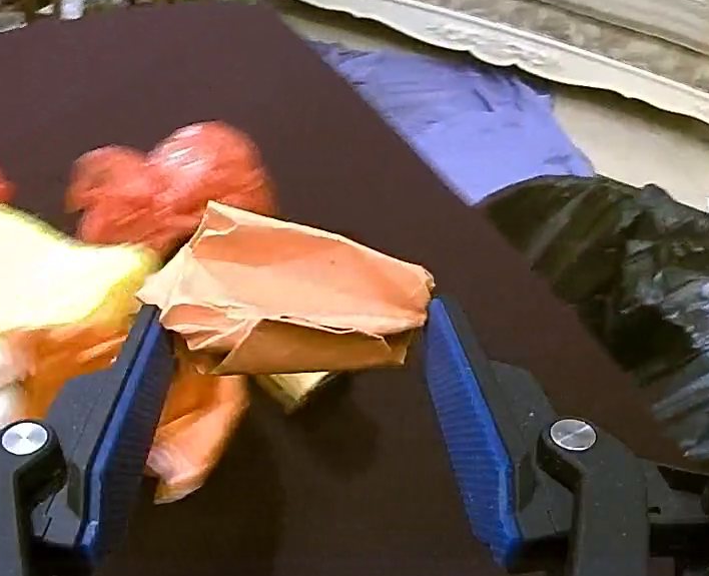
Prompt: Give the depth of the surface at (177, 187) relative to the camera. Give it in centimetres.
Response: Its depth is about 21.8 centimetres.

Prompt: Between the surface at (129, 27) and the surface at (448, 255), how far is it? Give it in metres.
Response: That's roughly 0.276 metres.

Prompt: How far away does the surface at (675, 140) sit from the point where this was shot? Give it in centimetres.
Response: About 157.4 centimetres.

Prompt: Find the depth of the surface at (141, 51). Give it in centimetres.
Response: I'd say 35.3 centimetres.

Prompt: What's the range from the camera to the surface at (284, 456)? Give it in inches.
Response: Looks like 7.6 inches.

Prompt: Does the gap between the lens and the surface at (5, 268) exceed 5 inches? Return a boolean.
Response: true

